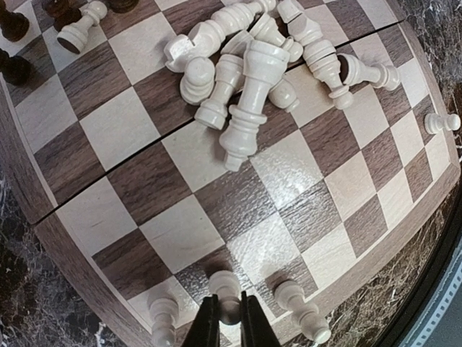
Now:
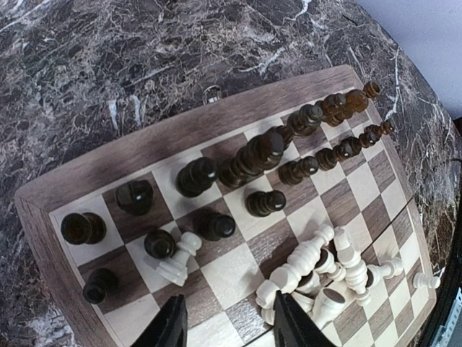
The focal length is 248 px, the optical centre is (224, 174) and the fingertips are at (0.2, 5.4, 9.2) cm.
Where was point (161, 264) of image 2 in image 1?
[63, 28]
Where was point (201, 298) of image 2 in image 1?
[105, 71]
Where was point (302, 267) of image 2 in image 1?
[225, 23]
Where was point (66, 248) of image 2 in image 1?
out of view
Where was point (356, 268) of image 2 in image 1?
[317, 43]
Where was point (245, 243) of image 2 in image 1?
[161, 12]
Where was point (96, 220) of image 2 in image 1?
[21, 17]
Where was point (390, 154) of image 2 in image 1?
out of view
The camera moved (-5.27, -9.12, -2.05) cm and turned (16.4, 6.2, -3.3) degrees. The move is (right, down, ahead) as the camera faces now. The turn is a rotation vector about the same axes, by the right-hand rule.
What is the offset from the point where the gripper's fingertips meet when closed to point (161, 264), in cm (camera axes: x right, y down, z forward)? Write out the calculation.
Match in image 1: (63, 28)
Lens distortion: too large to triangulate
Depth ≈ 11.5 cm
Right of the camera ≈ -3.1 cm
Down from the camera ≈ 4.4 cm
From the fingertips = (right, down, depth) - fingertips = (-3.1, 4.4, 11.5) - (0.2, 5.4, 9.2) = (-3.3, -1.0, 2.3) cm
Between the fingers? no
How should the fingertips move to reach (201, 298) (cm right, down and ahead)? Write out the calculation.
Match in image 1: (105, 71)
Lens distortion: too large to triangulate
Depth ≈ 12.6 cm
Right of the camera ≈ -1.3 cm
Down from the camera ≈ 6.9 cm
From the fingertips = (right, down, depth) - fingertips = (-1.3, 6.9, 12.6) - (0.2, 5.4, 9.2) = (-1.5, 1.5, 3.4) cm
Between the fingers? no
